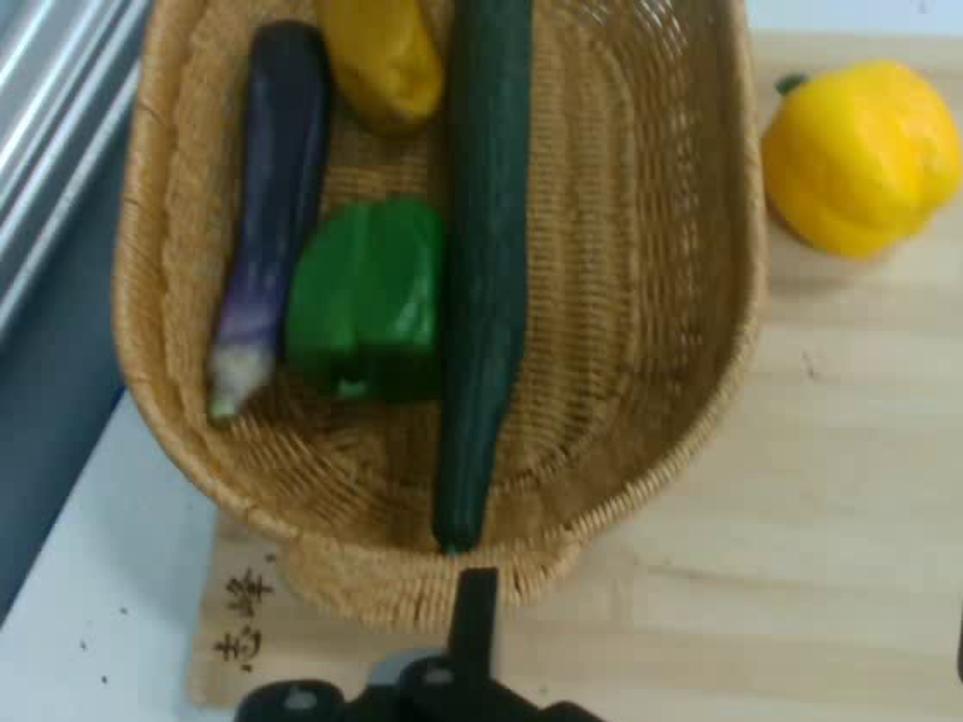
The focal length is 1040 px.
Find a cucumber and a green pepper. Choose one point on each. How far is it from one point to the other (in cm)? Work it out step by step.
Cucumber: pixel (491, 30), depth ≈ 48.2 cm
Green pepper: pixel (366, 292), depth ≈ 43.1 cm
Gap in the image plane ≈ 13.6 cm
Depth gap = 48.2 - 43.1 = 5.1 cm
Straight-line distance = √(gap in the image plane² + depth gap²) = √(13.6² + 5.1²) = 14.5 cm
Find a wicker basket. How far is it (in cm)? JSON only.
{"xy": [645, 199], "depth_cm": 49.9}
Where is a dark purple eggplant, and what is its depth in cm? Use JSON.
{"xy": [288, 104], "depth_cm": 48.1}
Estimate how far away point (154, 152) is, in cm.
45.1
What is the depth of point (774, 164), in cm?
46.8
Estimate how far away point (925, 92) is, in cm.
45.2
